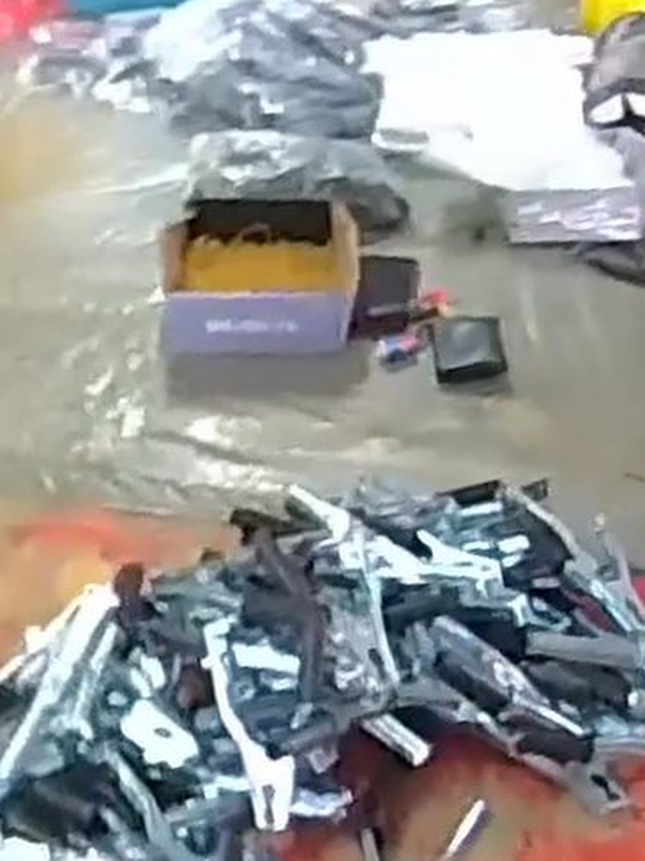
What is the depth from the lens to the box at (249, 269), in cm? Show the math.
Edge pixels: (162, 278), (359, 278)
True span parallel to the image plane: about 22.3 cm
Span in the image = 359 - 162 = 197 px
Focal length: about 1380 px
Depth = focal length * true span / span in the image = 1380 * 22.3 / 197 = 156.2 cm
